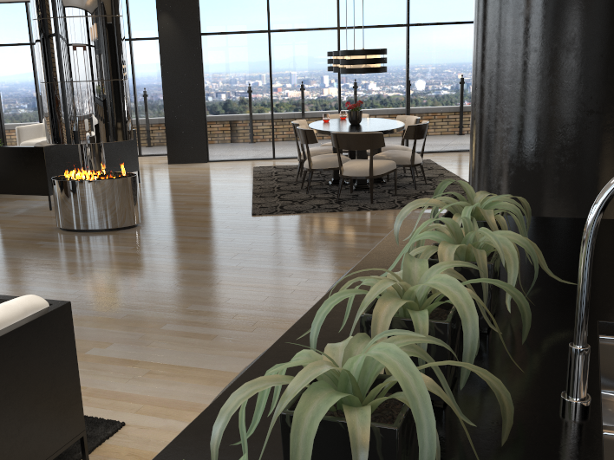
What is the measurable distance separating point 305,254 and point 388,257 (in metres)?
4.36

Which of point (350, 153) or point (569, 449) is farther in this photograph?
point (350, 153)

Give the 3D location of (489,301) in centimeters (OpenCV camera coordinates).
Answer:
(37, 15, 159)

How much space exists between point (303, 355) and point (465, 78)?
12165 millimetres

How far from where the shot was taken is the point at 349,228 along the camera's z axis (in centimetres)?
750

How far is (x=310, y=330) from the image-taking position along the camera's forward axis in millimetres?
1252

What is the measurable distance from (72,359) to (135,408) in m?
0.81

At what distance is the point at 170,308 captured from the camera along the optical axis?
519cm

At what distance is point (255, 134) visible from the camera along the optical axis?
12695 mm

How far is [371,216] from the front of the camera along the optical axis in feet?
26.4

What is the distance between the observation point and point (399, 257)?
174 centimetres

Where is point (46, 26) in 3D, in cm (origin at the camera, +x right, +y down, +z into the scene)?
(-247, -193, 726)

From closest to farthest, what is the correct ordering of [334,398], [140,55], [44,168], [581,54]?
[334,398]
[581,54]
[44,168]
[140,55]

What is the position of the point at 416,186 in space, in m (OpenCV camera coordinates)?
(1.35, -0.53, 9.61)

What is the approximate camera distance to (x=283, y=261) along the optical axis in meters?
6.35

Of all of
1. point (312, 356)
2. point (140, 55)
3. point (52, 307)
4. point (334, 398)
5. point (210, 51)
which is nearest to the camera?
point (334, 398)

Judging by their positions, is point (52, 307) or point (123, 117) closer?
point (52, 307)

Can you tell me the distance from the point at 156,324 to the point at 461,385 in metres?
3.88

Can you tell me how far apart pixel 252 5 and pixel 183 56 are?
4.44 ft

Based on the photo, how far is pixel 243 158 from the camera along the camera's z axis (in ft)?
41.9

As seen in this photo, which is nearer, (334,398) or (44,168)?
(334,398)

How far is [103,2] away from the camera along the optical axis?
724 centimetres

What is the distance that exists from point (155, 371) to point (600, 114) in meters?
2.58
